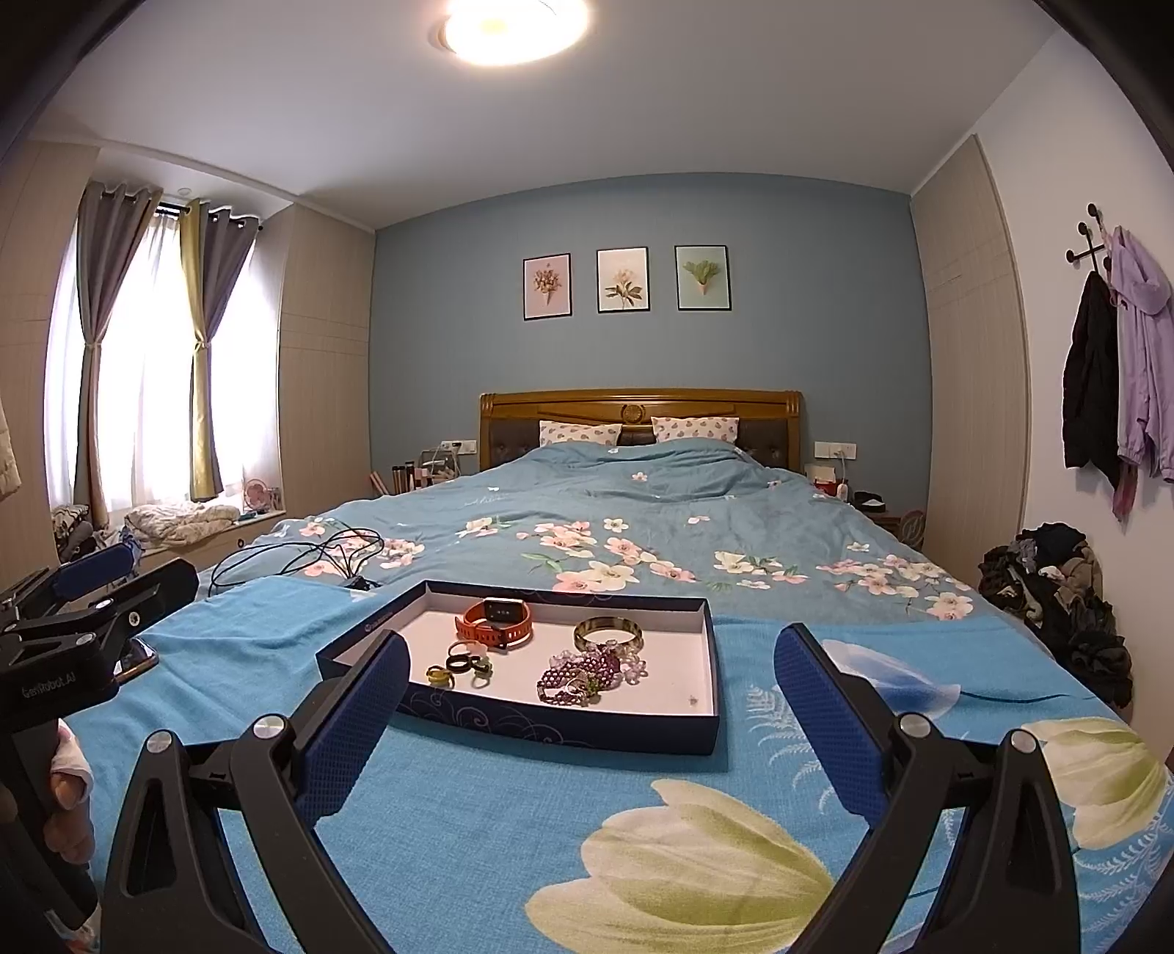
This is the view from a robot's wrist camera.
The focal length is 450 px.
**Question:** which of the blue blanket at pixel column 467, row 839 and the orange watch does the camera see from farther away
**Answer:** the orange watch

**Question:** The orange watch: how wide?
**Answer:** ~71 mm

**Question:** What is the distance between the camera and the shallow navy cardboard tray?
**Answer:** ~249 mm

